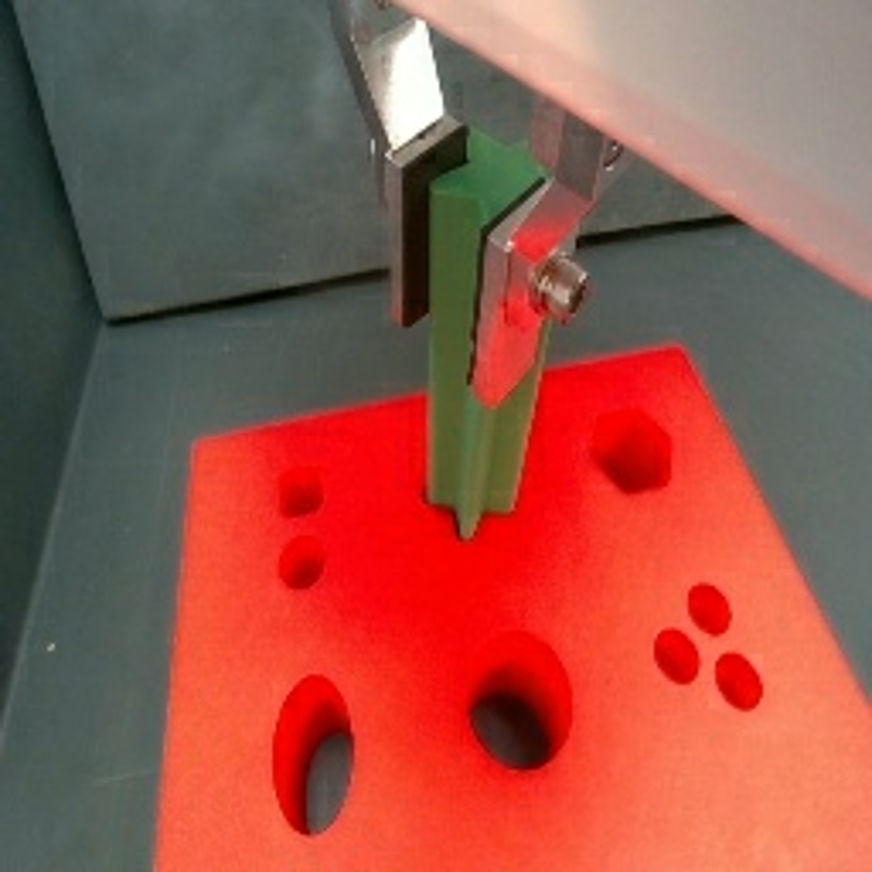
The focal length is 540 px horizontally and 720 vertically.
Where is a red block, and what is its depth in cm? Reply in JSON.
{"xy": [686, 682], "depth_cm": 18.3}
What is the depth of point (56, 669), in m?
0.242
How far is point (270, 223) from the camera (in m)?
0.352
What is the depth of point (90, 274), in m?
0.347
